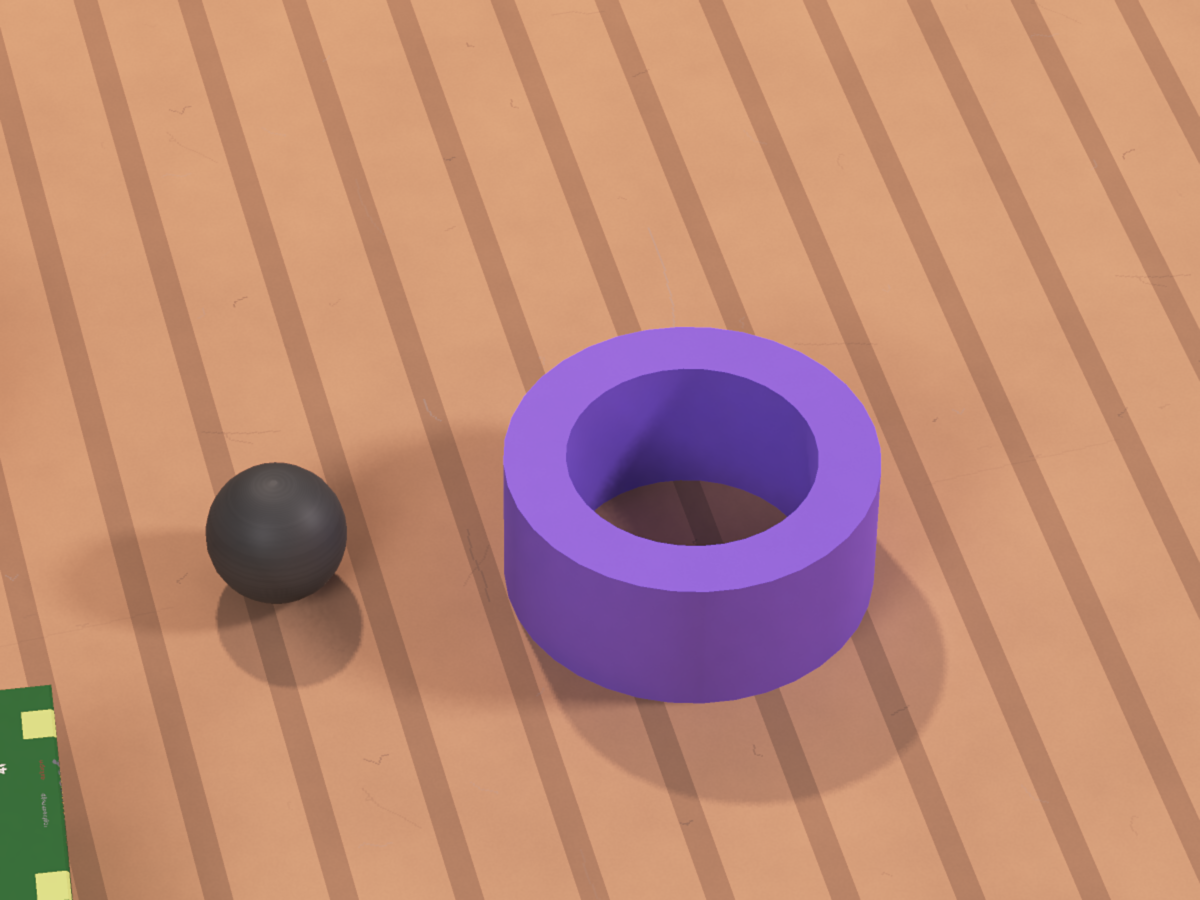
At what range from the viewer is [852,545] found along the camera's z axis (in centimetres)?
147.0

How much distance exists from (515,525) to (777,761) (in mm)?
105

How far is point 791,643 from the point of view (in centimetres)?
147.5

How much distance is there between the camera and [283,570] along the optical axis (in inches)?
58.37

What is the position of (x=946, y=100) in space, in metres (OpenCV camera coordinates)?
(0.117, -0.118, 1.680)

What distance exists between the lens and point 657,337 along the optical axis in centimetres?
152.5

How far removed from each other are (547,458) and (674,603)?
6.7 cm

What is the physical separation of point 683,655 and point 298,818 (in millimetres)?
124

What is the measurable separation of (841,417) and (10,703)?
0.28m

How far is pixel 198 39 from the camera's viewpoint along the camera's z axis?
5.577 feet

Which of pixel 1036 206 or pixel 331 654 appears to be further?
pixel 1036 206

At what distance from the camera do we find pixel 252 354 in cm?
158.8

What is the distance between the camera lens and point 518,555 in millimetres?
1485

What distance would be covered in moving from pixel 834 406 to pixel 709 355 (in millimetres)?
44

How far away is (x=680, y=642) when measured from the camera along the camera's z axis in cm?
146.3

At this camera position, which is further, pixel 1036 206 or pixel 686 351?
pixel 1036 206

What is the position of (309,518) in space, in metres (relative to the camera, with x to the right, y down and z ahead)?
(-0.087, 0.020, 1.483)

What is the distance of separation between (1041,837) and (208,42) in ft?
1.46

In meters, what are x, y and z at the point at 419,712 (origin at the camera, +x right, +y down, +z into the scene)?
(-0.054, 0.078, 1.478)

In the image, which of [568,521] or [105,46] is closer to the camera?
[568,521]

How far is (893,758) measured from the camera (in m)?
1.47
